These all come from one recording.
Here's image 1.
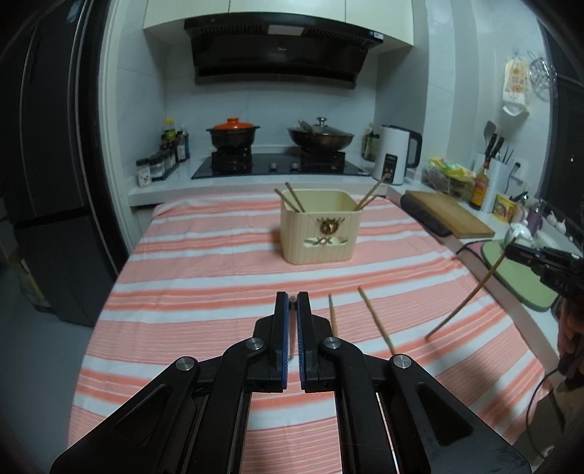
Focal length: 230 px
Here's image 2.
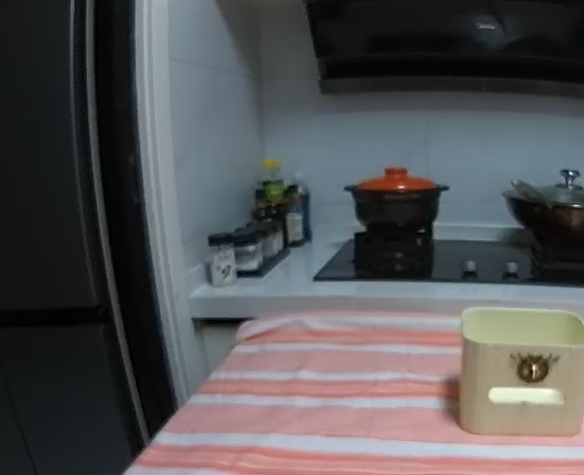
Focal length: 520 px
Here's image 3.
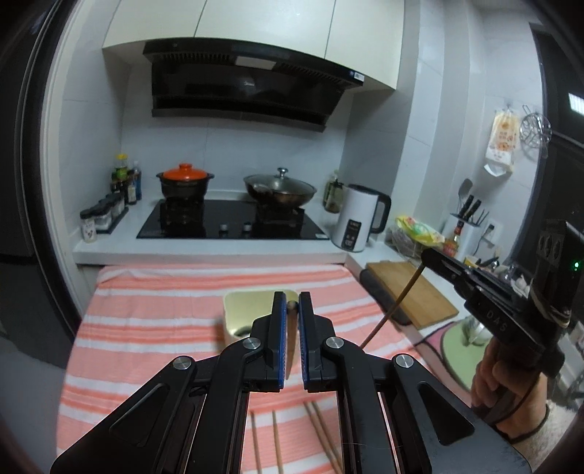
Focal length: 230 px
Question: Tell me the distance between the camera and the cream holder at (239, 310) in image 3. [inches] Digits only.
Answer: 17.1

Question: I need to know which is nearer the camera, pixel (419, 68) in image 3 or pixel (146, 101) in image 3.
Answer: pixel (419, 68) in image 3

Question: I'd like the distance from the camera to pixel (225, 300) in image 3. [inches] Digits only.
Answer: 16.5

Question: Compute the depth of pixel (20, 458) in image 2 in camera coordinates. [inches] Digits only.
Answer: 50.8

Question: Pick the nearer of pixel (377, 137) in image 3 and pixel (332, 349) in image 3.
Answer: pixel (332, 349) in image 3

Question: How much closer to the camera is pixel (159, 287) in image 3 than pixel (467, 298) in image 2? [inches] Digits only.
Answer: 14.6

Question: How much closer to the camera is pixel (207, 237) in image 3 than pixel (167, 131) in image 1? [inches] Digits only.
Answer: 7.0

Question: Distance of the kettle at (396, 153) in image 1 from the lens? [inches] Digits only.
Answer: 30.6

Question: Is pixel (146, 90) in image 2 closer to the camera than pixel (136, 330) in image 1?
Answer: No.

